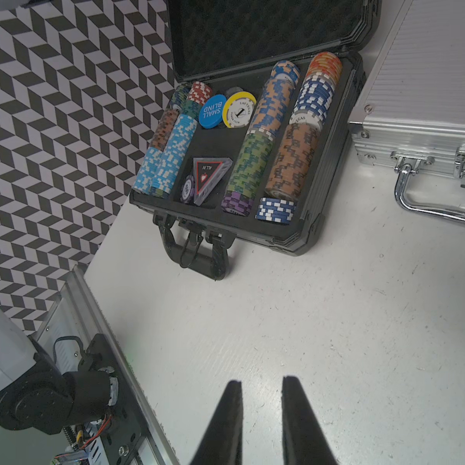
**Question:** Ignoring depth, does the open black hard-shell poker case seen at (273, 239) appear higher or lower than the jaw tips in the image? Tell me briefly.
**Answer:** The open black hard-shell poker case seen at (273, 239) is higher in the image.

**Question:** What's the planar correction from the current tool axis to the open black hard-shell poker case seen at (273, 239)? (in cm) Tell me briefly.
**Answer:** The gripper should go 3.3 cm right and 2.5 cm down.

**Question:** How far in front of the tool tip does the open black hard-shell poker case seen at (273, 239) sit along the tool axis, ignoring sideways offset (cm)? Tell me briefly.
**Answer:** Roughly 16.1 cm ahead of the tips.

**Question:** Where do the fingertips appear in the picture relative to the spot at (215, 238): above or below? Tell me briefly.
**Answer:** In the picture, the fingertips are below the spot at (215, 238).

